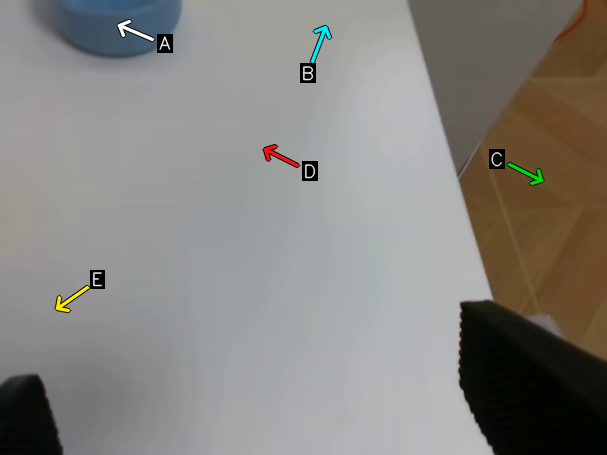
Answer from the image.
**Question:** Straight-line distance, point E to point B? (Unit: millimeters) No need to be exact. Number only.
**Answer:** 308

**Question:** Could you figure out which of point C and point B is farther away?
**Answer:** point C

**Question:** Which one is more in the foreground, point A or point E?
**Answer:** point E

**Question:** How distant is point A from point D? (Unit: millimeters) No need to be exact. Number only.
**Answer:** 141

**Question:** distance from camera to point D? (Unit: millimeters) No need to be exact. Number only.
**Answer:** 418

